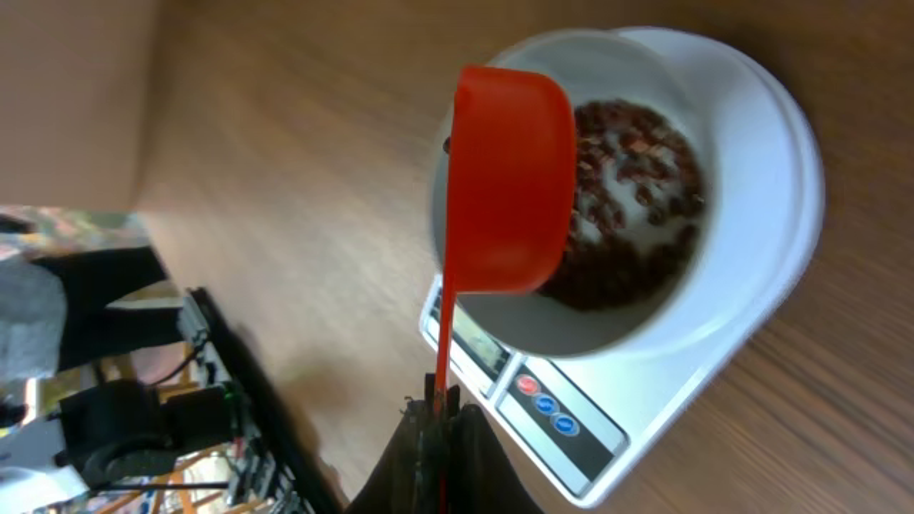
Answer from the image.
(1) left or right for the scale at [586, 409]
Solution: Should be right.
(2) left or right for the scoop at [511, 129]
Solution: Should be right.
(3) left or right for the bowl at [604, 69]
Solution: Should be right.
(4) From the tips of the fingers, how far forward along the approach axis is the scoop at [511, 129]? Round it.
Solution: About 3 cm along the axis.
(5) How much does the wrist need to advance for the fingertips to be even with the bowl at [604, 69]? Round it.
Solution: 12 cm forward.
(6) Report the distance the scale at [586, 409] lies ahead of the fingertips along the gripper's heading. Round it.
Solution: I'd say 11 cm.
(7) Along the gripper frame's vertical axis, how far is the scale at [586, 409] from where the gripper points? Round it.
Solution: It's 10 cm down in the gripper's frame.
